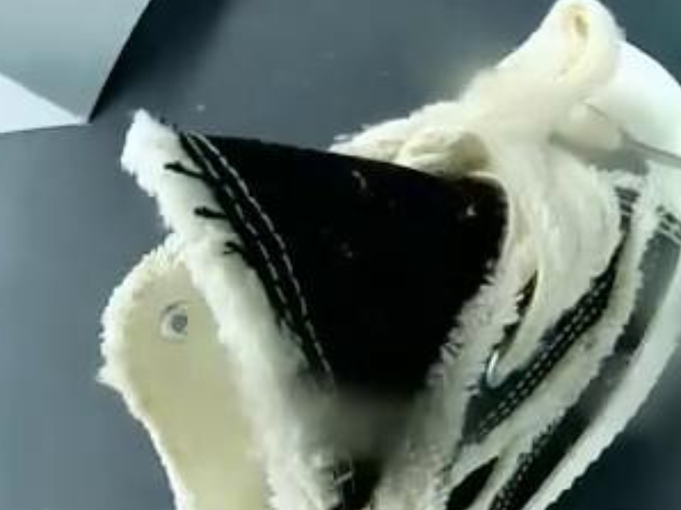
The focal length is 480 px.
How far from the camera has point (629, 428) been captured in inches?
5.47

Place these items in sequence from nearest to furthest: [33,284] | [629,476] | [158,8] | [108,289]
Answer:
1. [629,476]
2. [108,289]
3. [33,284]
4. [158,8]

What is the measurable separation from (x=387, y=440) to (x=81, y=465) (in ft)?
0.694

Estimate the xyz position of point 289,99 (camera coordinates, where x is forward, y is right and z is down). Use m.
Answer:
(0.225, -0.026, -0.075)

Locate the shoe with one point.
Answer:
(364, 321)

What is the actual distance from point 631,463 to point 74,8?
1.228ft

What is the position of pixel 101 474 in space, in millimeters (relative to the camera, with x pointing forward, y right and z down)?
(214, -131, 108)

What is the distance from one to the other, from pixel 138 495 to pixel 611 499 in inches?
8.36

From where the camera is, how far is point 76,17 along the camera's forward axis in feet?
0.813

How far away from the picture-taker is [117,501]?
0.207m

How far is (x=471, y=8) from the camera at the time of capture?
0.205m

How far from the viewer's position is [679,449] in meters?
0.130

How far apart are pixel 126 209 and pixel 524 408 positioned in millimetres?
221

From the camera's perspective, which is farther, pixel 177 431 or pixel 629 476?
pixel 629 476

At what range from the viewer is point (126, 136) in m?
0.267

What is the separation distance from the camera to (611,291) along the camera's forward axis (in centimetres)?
12.0

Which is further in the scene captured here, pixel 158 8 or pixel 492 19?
pixel 158 8

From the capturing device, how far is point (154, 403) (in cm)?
9.6
